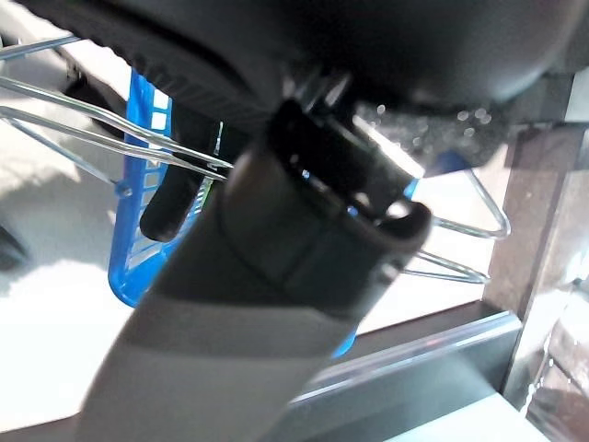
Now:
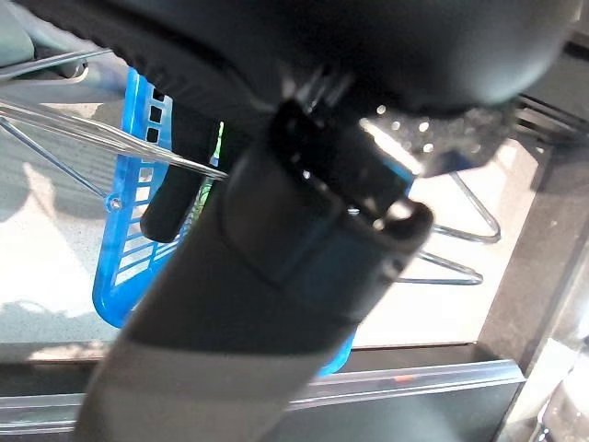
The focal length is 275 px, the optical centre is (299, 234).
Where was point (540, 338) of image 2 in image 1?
[531, 291]
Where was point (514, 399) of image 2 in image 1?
[518, 341]
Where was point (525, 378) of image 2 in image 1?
[523, 324]
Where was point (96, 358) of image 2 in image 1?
hidden
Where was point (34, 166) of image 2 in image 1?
hidden
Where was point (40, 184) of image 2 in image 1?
hidden
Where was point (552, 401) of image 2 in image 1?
[553, 334]
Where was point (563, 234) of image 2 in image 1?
[537, 204]
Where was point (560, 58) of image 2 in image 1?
hidden
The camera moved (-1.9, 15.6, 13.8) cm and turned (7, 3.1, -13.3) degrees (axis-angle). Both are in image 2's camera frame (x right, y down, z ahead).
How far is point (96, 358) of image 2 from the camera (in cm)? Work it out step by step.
Same point in image 1: hidden, so can't triangulate
Depth by eye ≈ 48.9 cm
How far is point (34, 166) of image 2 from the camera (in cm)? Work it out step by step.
Same point in image 1: hidden, so can't triangulate
Depth by eye ≈ 38.5 cm
